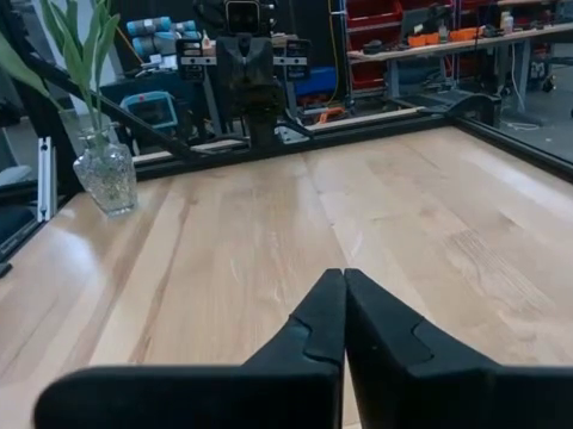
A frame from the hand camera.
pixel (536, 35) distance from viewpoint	2.848m
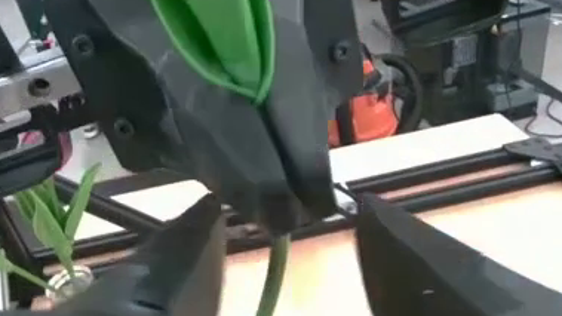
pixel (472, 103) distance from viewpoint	2.287m
